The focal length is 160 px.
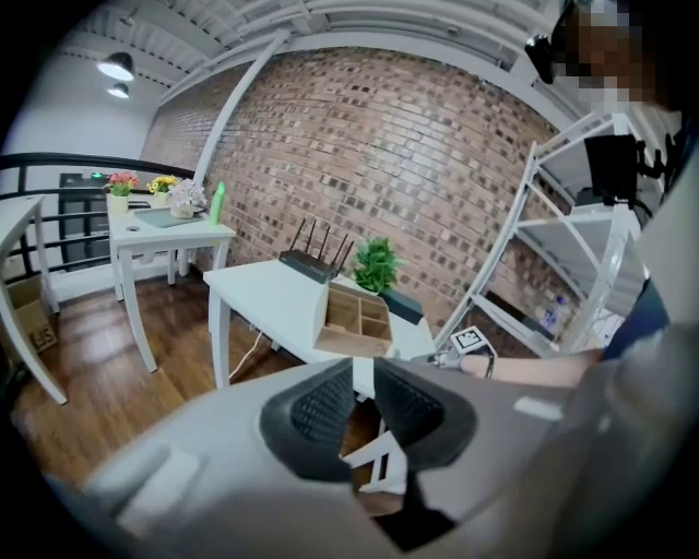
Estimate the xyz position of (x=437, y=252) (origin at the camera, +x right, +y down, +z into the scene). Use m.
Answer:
(0.422, -0.131, 0.786)

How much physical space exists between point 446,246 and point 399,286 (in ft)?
1.06

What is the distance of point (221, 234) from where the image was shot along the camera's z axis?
2.244 ft

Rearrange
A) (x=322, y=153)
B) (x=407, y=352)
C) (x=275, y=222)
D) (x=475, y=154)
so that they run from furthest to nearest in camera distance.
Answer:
(x=275, y=222), (x=322, y=153), (x=475, y=154), (x=407, y=352)

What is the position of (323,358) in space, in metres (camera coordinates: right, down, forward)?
(-0.070, 0.184, 0.351)

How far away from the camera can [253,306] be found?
15.60 inches

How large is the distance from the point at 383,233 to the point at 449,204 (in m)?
0.37

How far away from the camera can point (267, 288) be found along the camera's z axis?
1.611ft

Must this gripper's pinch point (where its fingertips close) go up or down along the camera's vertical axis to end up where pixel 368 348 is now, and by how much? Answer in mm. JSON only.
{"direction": "down", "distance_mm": 124}

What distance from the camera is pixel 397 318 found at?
726 millimetres

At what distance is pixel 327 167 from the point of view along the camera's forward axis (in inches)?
32.61

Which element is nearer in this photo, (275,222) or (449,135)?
(449,135)

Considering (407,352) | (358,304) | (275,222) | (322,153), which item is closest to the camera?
(358,304)

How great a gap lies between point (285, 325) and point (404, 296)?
24.77 inches

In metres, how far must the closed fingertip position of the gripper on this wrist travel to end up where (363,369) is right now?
0.31

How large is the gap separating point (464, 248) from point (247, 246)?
4.515 feet

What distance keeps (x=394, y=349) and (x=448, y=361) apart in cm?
21.3

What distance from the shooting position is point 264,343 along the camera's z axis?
1.13m

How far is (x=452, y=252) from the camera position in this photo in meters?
0.77

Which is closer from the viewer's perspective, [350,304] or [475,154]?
[350,304]

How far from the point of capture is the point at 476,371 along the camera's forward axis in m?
0.26

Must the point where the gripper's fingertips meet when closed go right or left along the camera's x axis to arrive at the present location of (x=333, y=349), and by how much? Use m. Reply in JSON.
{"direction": "left", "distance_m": 0.058}

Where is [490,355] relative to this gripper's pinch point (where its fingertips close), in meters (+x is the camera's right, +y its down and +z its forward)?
(0.274, 0.107, 0.156)

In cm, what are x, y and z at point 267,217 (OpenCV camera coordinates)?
(-57.6, -40.0, 97.7)

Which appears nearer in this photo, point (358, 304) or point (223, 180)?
point (358, 304)

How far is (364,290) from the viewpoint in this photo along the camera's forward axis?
23.44 inches

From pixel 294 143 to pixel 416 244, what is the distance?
971 millimetres
